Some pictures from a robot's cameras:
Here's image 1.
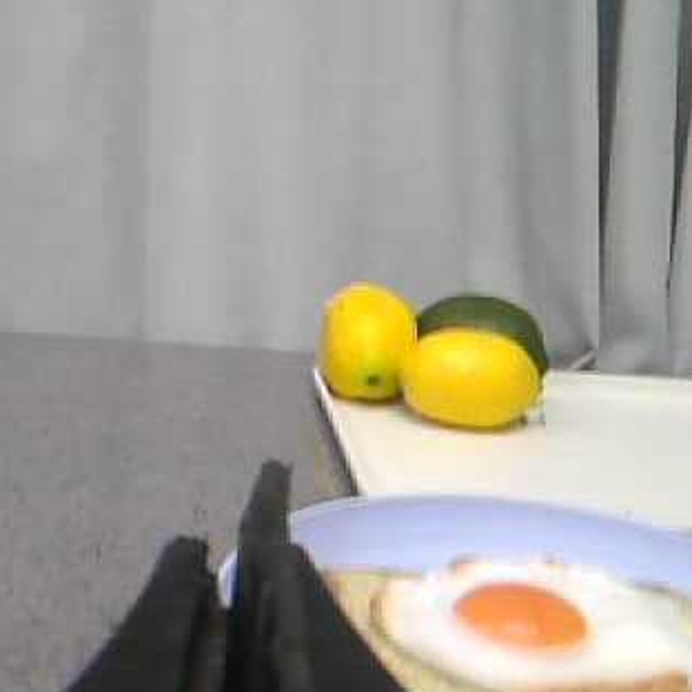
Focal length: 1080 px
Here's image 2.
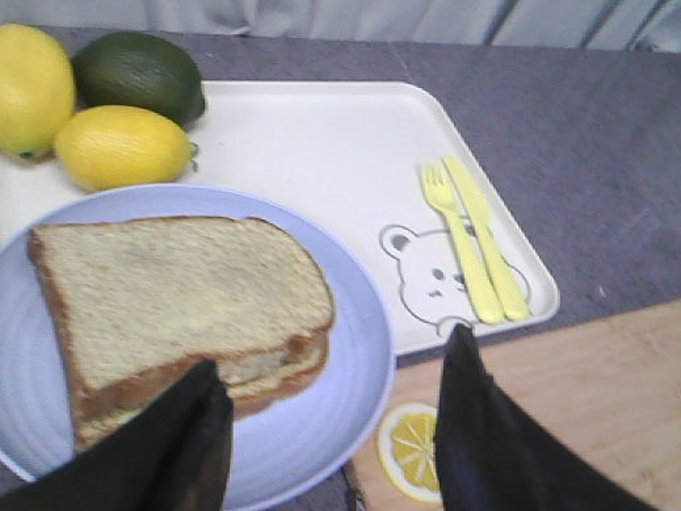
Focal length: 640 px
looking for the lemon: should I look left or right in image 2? left
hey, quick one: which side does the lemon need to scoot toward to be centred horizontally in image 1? left
